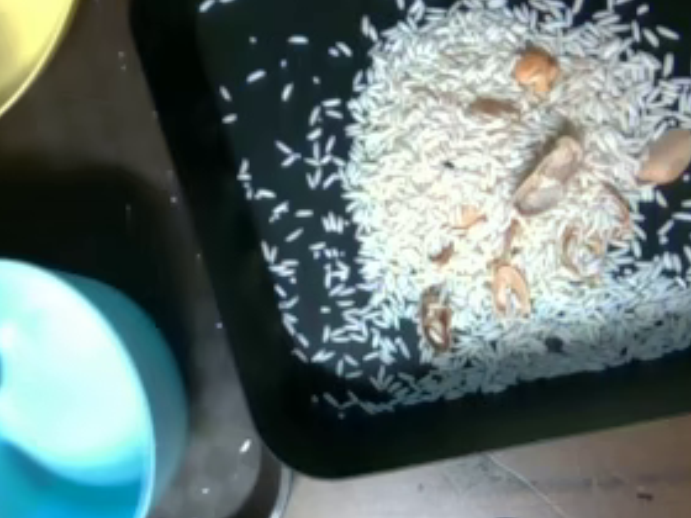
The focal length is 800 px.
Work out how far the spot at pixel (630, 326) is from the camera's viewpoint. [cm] 28.2 centimetres.
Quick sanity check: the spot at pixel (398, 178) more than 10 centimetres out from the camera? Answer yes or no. Yes.
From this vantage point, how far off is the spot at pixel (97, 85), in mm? 303 millimetres.
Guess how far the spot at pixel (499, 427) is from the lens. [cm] 28.4 centimetres.
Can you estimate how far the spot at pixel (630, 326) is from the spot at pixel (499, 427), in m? 0.053 metres.
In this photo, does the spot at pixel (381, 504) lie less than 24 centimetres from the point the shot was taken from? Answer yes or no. No.
